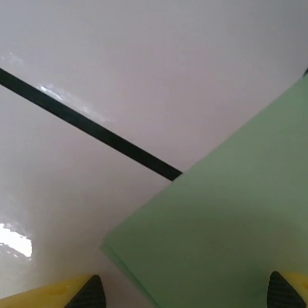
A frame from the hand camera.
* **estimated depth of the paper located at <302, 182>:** 0.096 m
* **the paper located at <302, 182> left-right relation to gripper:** right
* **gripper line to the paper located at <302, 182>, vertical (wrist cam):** up by 0.028 m
